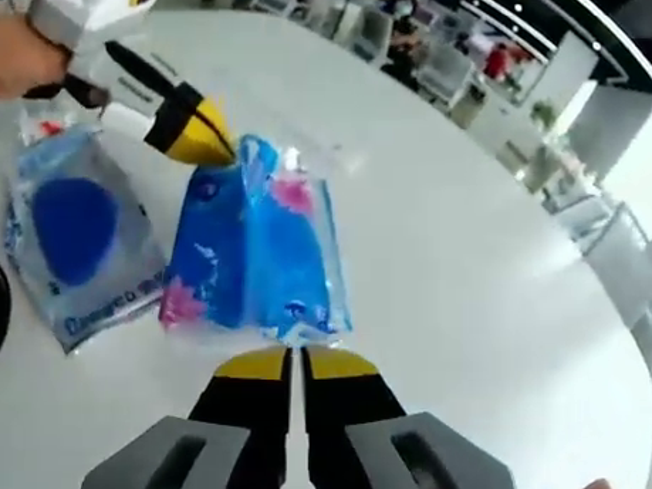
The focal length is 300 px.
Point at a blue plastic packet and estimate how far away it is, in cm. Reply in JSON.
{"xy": [256, 262], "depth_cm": 15.6}
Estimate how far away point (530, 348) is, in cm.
28.6
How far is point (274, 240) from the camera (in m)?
0.17
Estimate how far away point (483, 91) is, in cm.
223.0
